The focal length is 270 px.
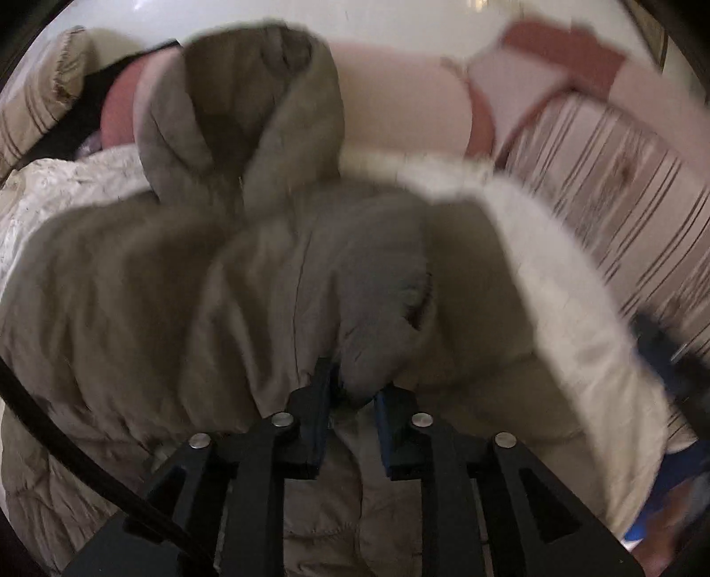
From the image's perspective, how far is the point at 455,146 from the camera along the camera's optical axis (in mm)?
486

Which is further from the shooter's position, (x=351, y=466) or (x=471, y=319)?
(x=471, y=319)

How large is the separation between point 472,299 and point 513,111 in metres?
0.582

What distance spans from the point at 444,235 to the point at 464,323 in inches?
3.47

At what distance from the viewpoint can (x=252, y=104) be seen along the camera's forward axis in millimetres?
303

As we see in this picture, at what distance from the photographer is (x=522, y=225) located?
41.8cm

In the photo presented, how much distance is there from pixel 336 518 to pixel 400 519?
38 millimetres

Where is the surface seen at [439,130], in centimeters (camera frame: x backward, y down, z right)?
(-45.4, -33.3, 17.2)

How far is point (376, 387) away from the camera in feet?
0.313

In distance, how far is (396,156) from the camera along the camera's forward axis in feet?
1.475

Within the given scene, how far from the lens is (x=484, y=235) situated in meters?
0.259

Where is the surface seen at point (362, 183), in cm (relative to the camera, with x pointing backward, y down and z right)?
(-31.5, -13.9, 1.0)

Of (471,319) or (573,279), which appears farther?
(573,279)

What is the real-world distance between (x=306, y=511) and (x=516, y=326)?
0.220m

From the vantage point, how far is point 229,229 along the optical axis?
237mm

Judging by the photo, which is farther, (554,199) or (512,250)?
(554,199)

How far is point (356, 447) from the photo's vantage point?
0.147 m

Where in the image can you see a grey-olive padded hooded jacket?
(186, 284)
